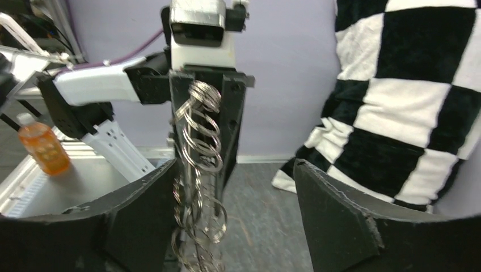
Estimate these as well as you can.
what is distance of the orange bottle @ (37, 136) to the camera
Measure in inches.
27.4 in

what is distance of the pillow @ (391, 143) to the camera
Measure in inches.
21.8 in

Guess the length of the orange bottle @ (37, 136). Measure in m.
0.207 m

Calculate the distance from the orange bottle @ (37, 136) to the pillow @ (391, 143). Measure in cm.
93.6 cm

